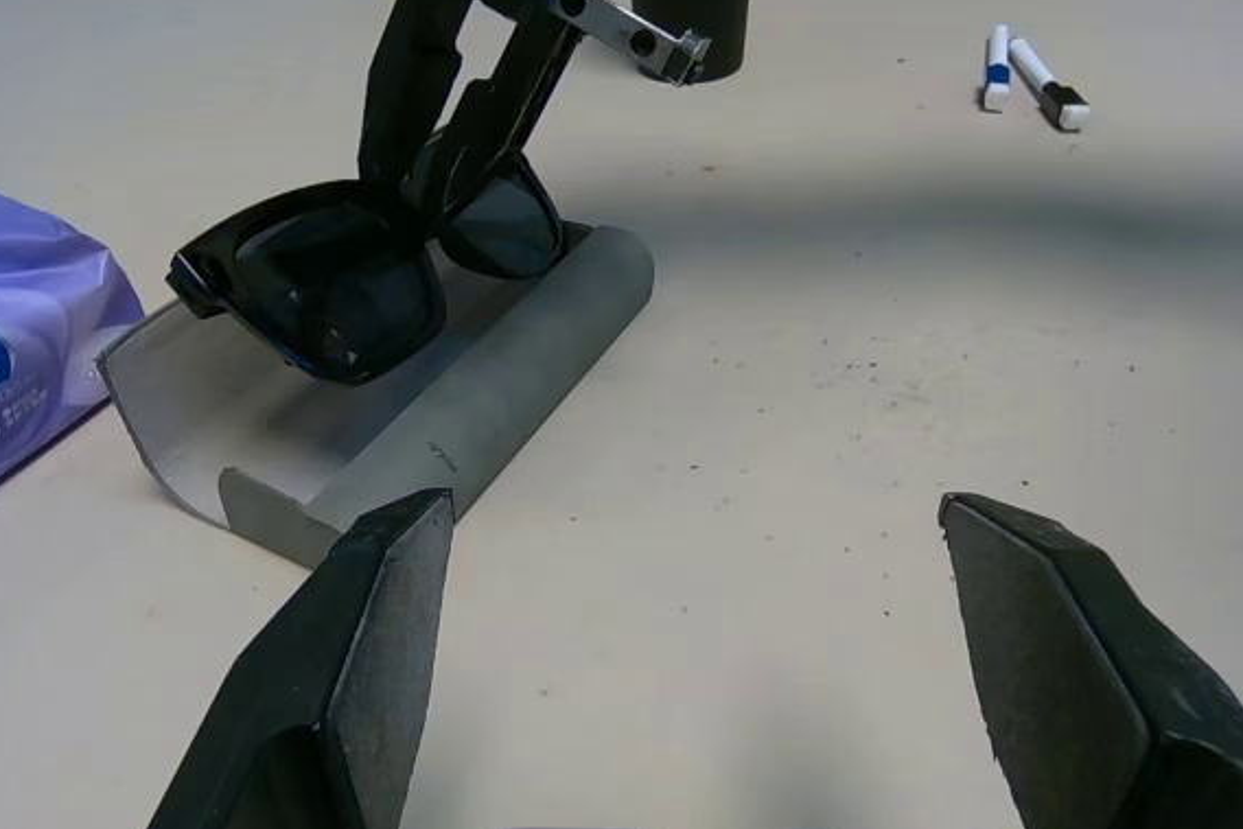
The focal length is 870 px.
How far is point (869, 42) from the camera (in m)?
0.490
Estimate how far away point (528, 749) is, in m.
0.181
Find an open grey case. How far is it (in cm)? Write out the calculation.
Position in the image: (445, 390)
Endpoints: (140, 455), (591, 365)
Size in the image = √((591 - 140)² + (455 - 365)²) = 460 px
Real size ≈ 13.2 cm
Depth = focal length × real size / size in the image = 870 × 13.2 / 460 = 25.0 cm
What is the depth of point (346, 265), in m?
0.217
